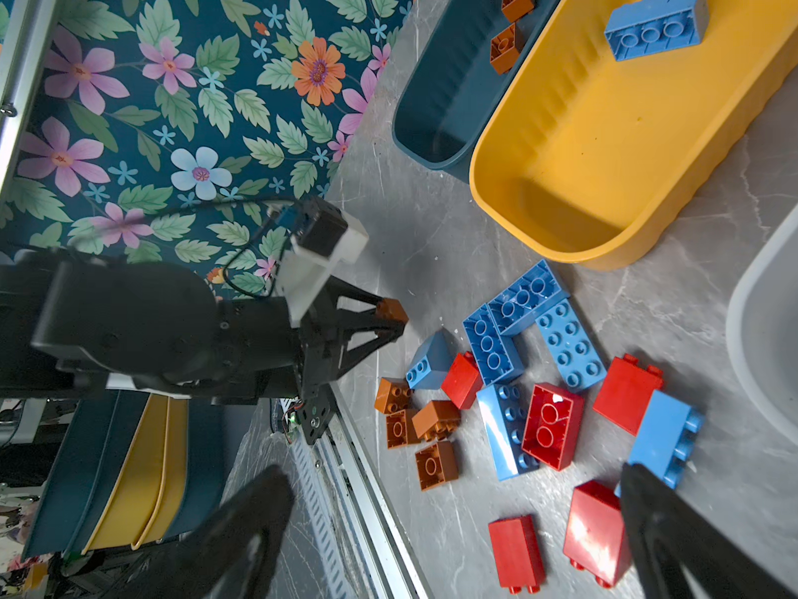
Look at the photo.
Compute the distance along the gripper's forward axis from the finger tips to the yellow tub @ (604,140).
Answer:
~24.4 cm
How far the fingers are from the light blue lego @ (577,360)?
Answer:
~18.5 cm
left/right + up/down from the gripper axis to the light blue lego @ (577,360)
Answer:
right 9.8 cm / down 6.7 cm
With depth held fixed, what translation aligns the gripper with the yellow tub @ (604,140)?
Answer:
right 13.2 cm / up 6.8 cm
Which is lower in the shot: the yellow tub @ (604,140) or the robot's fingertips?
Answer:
the robot's fingertips
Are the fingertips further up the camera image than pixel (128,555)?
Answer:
yes
